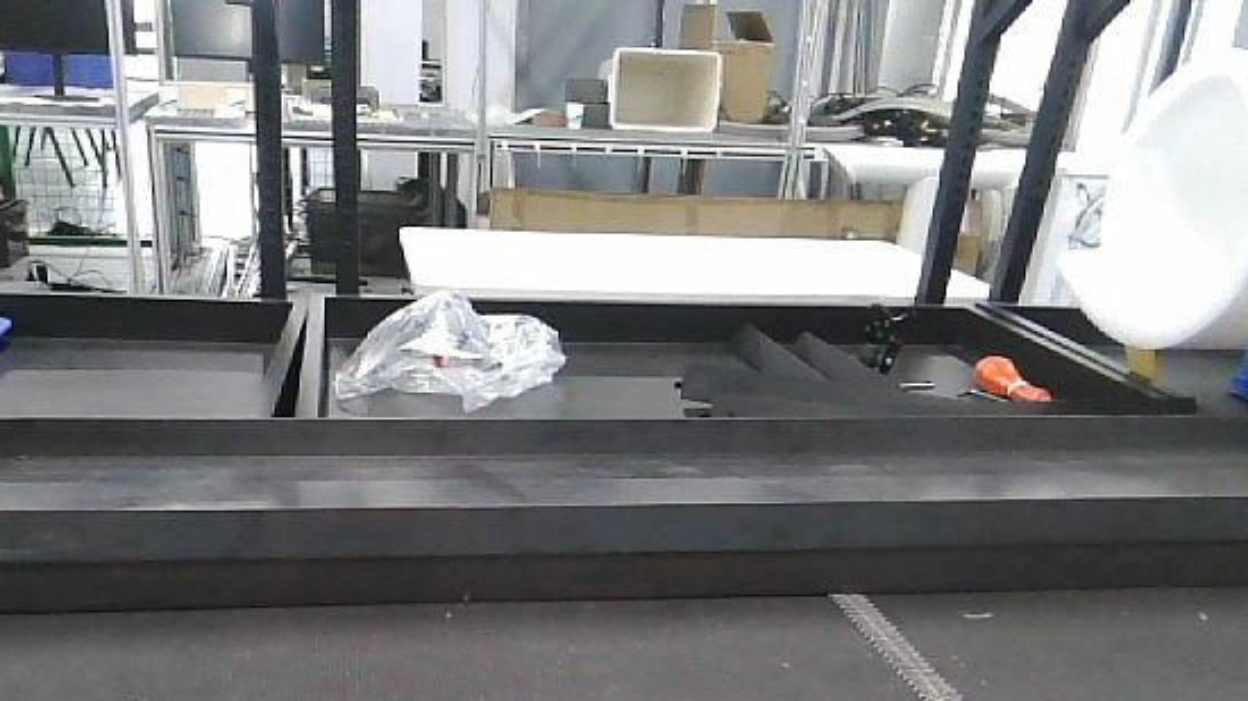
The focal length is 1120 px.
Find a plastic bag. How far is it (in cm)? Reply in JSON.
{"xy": [434, 345], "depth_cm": 148.8}
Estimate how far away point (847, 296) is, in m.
2.02
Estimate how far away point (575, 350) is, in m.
1.73
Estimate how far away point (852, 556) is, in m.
0.85
